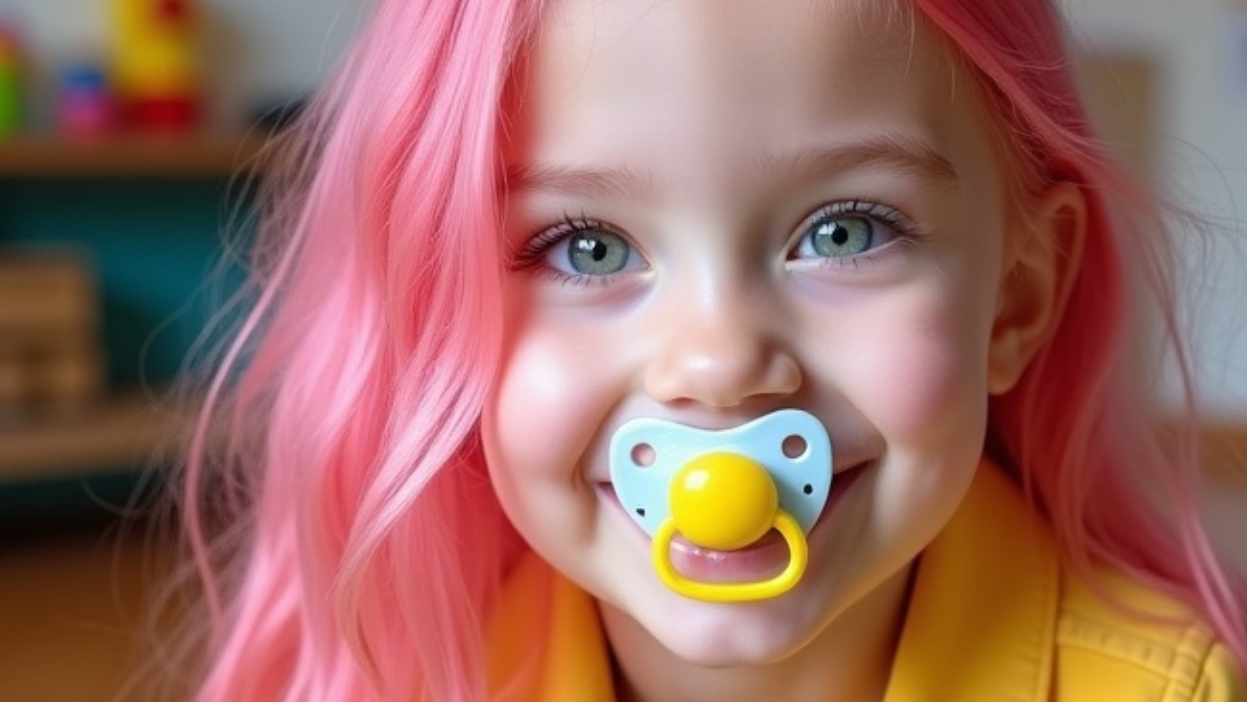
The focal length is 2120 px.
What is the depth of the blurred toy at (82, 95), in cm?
275.8
